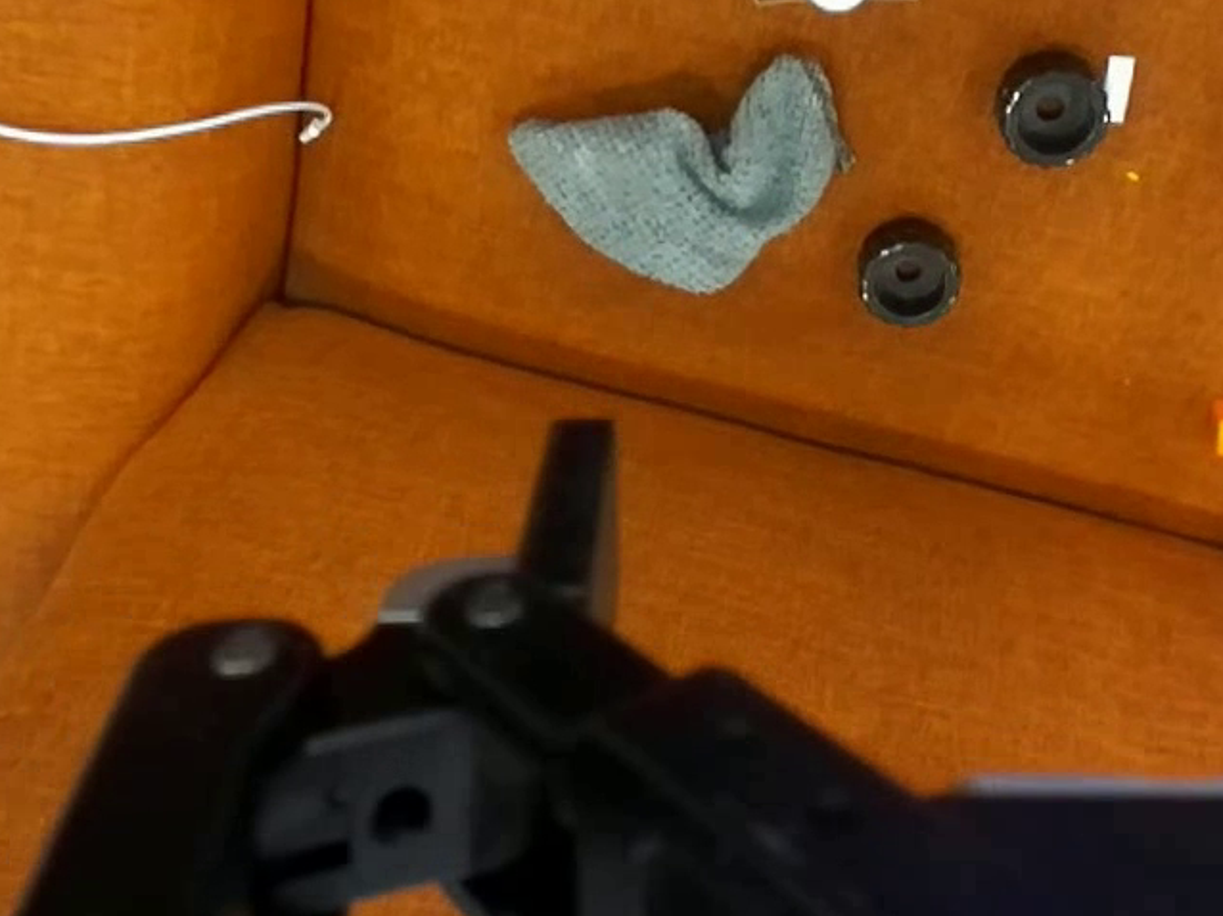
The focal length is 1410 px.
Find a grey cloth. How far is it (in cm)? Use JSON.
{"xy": [673, 194], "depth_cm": 76.7}
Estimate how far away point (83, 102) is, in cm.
69.0
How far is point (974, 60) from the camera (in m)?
0.786
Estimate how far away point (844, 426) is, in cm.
89.4
